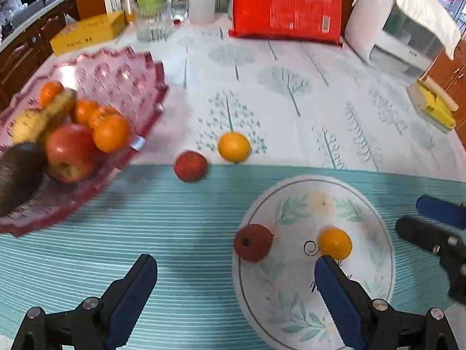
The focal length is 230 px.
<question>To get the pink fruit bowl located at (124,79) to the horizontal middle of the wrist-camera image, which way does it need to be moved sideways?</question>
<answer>Right.</answer>
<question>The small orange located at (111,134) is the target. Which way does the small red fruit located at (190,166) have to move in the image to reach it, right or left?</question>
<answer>Left.</answer>
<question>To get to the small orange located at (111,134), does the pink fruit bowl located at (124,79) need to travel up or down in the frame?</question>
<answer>Down.</answer>
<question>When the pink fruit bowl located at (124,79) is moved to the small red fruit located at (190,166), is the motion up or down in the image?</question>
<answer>Down.</answer>
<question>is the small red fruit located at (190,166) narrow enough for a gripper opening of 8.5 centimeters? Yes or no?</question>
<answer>Yes.</answer>
